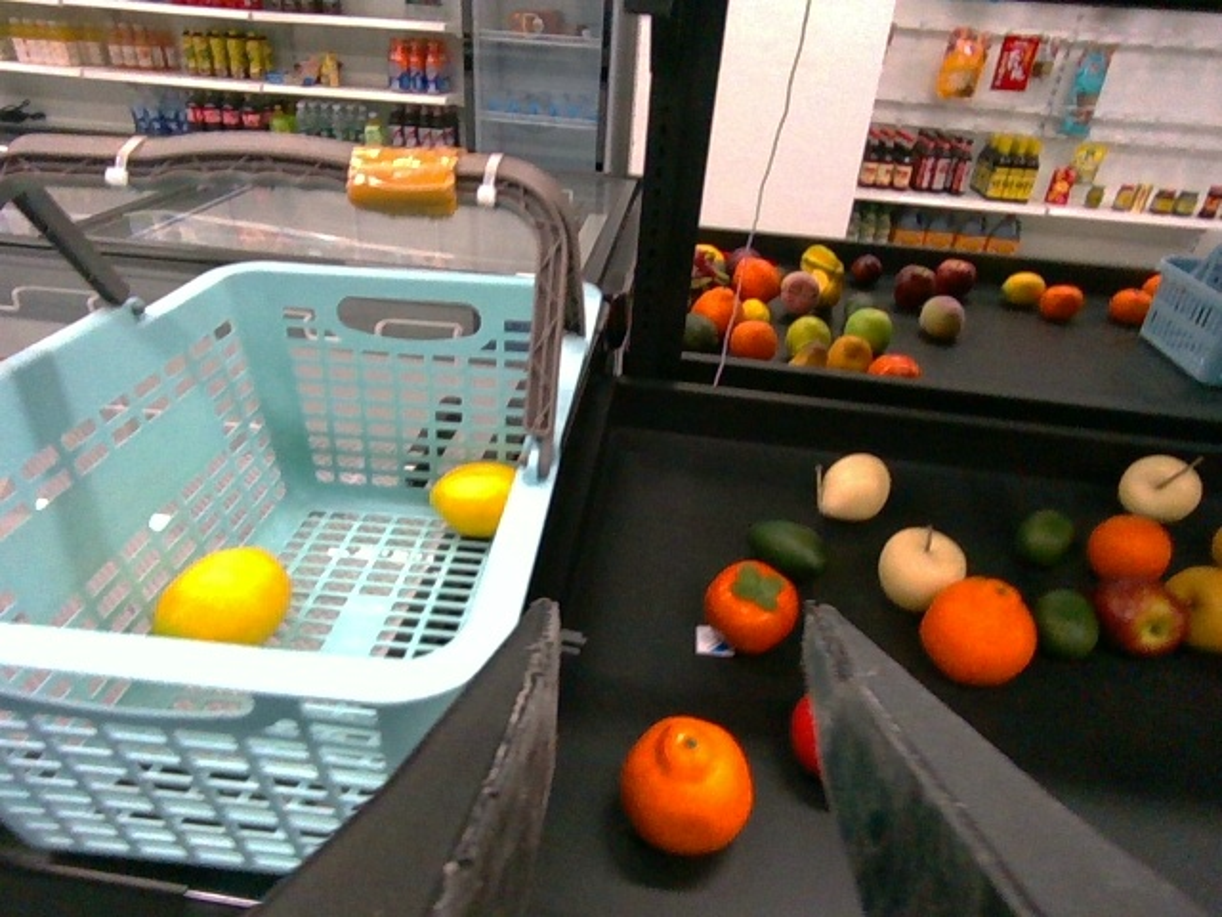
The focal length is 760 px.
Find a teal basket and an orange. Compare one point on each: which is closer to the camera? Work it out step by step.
Teal basket: at (281, 409), depth ≈ 58.7 cm
Orange: at (684, 774), depth ≈ 51.8 cm
Compare the depths: 51.8 < 58.7
Closer to the camera: orange
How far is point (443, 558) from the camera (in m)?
0.572
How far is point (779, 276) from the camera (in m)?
1.645
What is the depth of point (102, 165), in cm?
33.4
